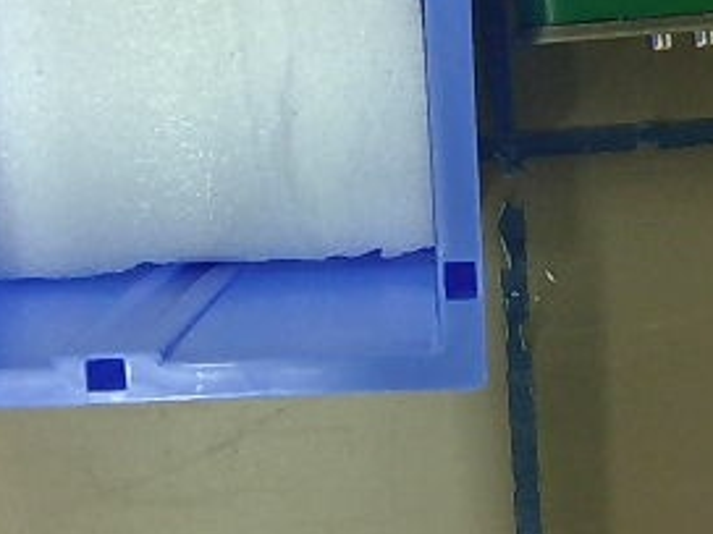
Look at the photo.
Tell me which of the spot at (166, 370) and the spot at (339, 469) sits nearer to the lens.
spot at (166, 370)
